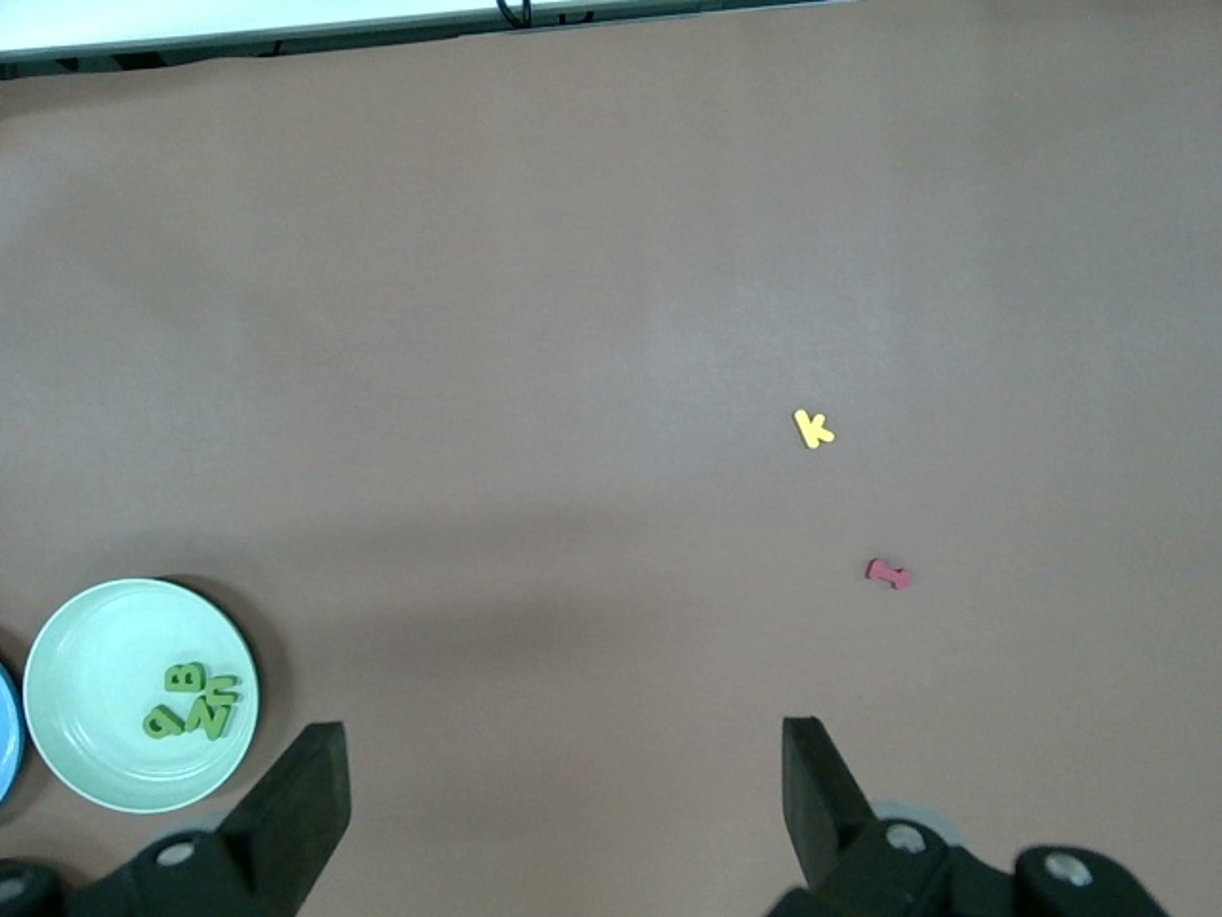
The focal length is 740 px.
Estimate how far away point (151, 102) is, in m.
0.62
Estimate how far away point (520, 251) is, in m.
0.61
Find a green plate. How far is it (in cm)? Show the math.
Pixel: (104, 650)
Edges: (142, 579), (142, 812)
Apparent span = 812 - 579 = 233 px
Actual span ≈ 20.0 cm
Distance from the camera = focal length · actual span / apparent span = 740 · 20.0 / 233 = 63.5 cm
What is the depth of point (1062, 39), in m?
0.59
